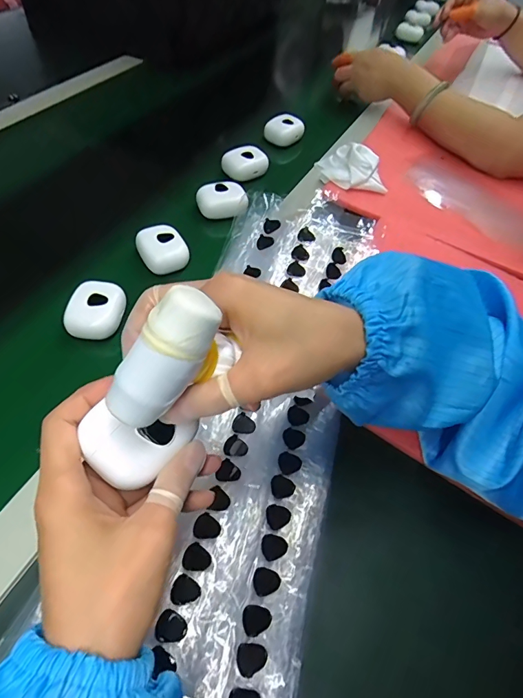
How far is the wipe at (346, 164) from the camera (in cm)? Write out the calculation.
Opposite edges: (314, 164), (378, 172)
Real size ≈ 8.2 cm
Size in the image = √((378 − 314)² + (172 − 164)²) = 64 px
Focal length ≈ 410 px
Depth = focal length × real size / size in the image = 410 × 8.2 / 64 = 52.5 cm
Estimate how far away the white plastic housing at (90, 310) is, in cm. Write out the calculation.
Opposite edges: (64, 311), (125, 311)
Real size ≈ 5.6 cm
Size in the image = 125 − 64 = 61 px
Depth = focal length × real size / size in the image = 410 × 5.6 / 61 = 37.6 cm
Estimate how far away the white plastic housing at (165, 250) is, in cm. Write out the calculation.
Opposite edges: (136, 250), (189, 250)
Real size ≈ 5.5 cm
Size in the image = 189 − 136 = 53 px
Depth = focal length × real size / size in the image = 410 × 5.5 / 53 = 42.5 cm
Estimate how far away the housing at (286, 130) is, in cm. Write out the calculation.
Opposite edges: (263, 130), (304, 130)
Real size ≈ 6.0 cm
Size in the image = 304 − 263 = 41 px
Depth = focal length × real size / size in the image = 410 × 6.0 / 41 = 60.0 cm
